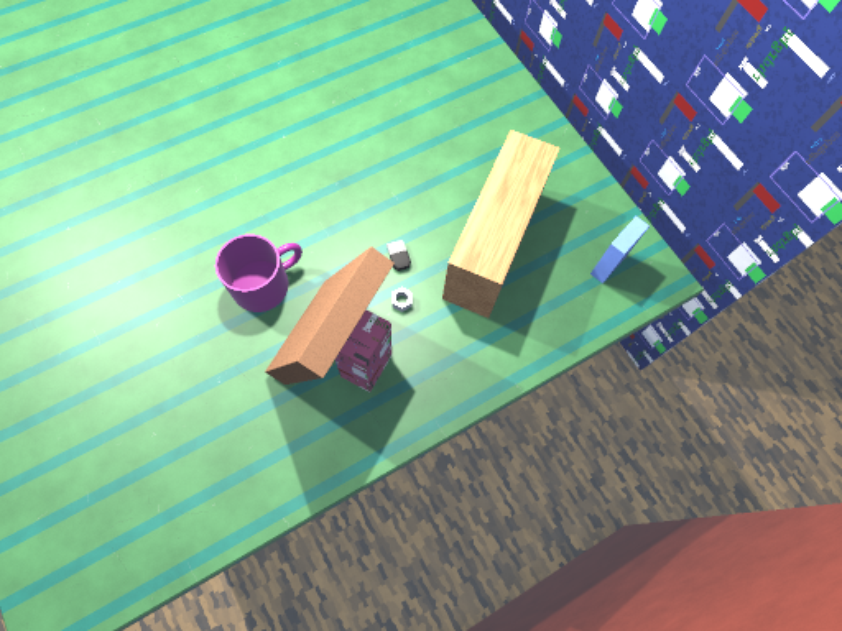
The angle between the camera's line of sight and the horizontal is 68 degrees.
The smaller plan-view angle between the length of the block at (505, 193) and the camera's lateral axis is 66 degrees.
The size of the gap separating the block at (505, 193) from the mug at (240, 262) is 186 millimeters.
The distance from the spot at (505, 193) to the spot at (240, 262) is 348 millimeters.
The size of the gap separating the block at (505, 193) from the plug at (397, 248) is 56 millimeters.
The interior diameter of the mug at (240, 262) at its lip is 71 millimeters.
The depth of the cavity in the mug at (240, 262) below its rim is 65 millimeters.
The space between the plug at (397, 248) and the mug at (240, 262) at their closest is 112 millimeters.
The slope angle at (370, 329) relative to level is 0 degrees.
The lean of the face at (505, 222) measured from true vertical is 90 degrees.
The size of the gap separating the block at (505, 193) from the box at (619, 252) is 102 millimeters.
